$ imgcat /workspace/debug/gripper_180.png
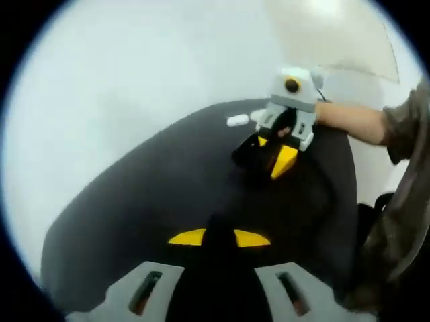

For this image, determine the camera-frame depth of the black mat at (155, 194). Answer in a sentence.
Looking through the camera, the black mat at (155, 194) is about 215 millimeters away.
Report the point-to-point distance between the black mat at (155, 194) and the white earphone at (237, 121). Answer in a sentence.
A straight line from the black mat at (155, 194) to the white earphone at (237, 121) would be 269 millimeters long.
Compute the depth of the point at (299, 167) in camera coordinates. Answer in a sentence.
The depth of the point at (299, 167) is 177 millimeters.
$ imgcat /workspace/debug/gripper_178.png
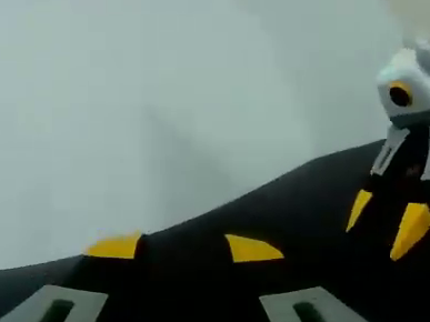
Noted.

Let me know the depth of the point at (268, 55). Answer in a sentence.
In camera coordinates, the point at (268, 55) has a depth of 822 millimeters.
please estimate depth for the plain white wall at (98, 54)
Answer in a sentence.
The distance between the camera and the plain white wall at (98, 54) comes out to 538 millimeters.
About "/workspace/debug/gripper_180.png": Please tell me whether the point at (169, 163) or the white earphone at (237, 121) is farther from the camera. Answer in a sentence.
Looking at the point at (169, 163) and the white earphone at (237, 121), the one further back is the white earphone at (237, 121).
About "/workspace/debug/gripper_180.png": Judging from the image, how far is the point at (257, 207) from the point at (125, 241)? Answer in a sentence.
The vector from the point at (257, 207) to the point at (125, 241) has a length of 179 millimeters.
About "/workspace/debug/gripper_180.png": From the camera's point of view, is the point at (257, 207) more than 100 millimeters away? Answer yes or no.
Yes.
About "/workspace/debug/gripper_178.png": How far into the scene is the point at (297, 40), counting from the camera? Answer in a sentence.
The estimated depth of the point at (297, 40) from the camera is 748 millimeters.
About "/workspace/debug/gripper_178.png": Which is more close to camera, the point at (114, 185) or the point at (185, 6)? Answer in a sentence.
Of the point at (114, 185) and the point at (185, 6), the lower depth value goes to the point at (114, 185).
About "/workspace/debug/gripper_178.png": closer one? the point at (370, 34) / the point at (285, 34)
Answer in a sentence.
Out of the point at (370, 34) and the point at (285, 34), closest to the camera is the point at (370, 34).
